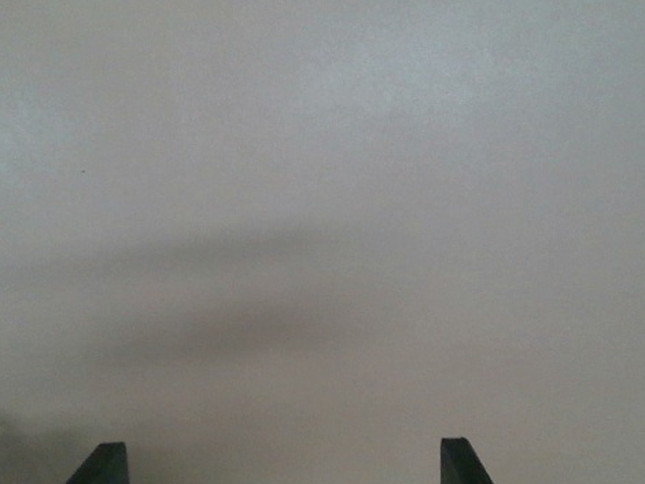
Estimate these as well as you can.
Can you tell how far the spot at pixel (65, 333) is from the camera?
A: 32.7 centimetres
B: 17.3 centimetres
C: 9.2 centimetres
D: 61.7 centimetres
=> D
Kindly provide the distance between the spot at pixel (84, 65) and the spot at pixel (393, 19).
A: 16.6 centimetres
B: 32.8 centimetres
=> B
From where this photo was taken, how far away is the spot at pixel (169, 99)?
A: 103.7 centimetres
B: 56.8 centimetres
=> B
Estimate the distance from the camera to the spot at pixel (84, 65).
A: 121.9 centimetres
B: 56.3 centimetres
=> B
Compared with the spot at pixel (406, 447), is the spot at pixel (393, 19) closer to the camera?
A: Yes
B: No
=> A
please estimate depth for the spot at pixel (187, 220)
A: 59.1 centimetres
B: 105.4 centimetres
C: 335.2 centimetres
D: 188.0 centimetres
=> A
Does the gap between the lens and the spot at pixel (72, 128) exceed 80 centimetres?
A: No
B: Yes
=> A
